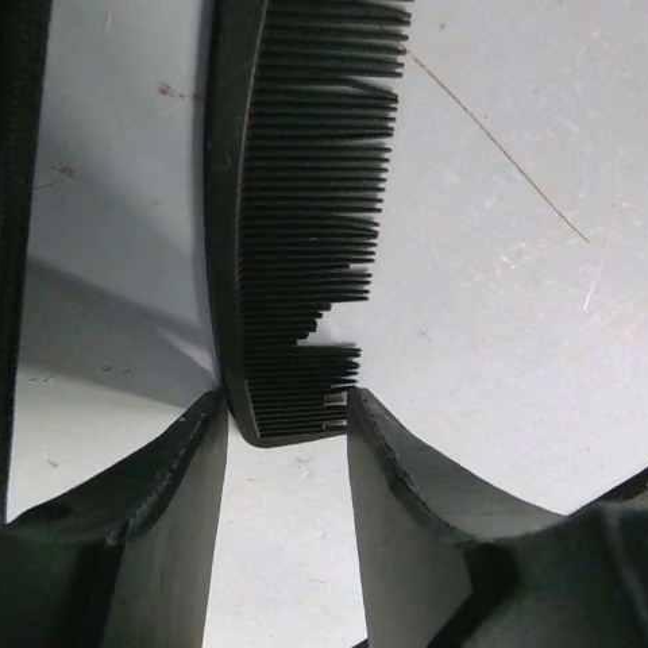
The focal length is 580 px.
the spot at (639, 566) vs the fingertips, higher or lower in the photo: Lower.
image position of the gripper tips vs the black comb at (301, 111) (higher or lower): Lower.
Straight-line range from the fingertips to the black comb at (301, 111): 7.2 cm.
